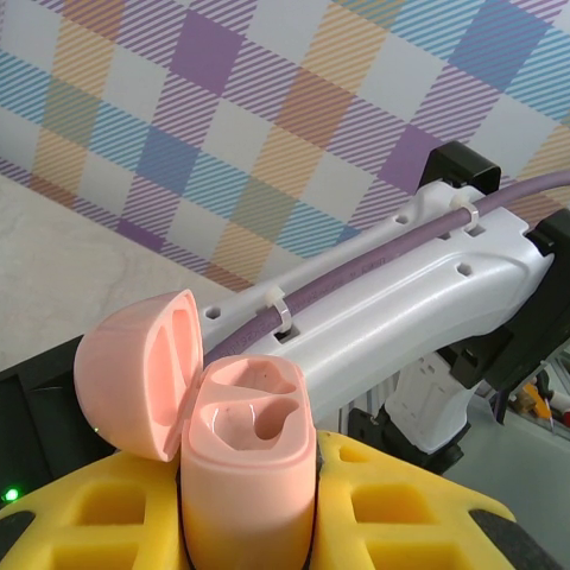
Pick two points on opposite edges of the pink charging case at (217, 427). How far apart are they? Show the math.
Actual size ≈ 4.6 cm
Endpoints: (128, 306), (306, 548)
Size in the image = √((306 - 128)² + (548 - 306)²) = 300 px
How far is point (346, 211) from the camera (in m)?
0.745
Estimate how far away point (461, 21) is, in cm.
59.8
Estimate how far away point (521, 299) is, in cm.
20.6
